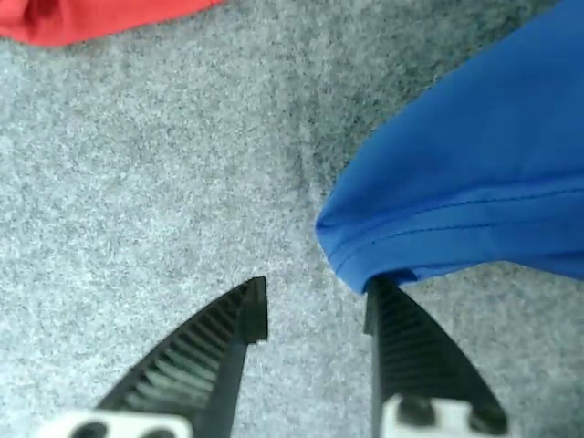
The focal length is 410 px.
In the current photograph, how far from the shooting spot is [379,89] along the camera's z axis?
0.150 meters

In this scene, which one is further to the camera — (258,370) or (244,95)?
(258,370)

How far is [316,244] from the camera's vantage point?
16.8 centimetres

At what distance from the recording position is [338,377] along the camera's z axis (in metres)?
0.182

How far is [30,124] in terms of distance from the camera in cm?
17.3

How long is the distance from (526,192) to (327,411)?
0.409 ft

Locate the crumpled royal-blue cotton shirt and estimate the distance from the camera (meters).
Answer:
(474, 182), 0.140 meters

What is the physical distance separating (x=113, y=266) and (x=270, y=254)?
0.072 meters

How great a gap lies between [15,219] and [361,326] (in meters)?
0.160

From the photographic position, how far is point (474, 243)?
0.459 ft

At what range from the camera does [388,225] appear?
14.6 cm

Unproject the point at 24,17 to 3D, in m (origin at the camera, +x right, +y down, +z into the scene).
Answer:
(-0.095, -0.073, 0.147)

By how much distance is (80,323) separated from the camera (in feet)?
0.637

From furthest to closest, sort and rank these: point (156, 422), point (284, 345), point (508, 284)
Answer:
point (284, 345)
point (508, 284)
point (156, 422)

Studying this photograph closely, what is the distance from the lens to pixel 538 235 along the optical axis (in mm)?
139

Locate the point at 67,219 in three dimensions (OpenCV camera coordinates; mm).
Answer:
(-97, 0, 181)

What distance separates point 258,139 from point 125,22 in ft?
0.204

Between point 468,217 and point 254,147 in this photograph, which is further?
point 254,147
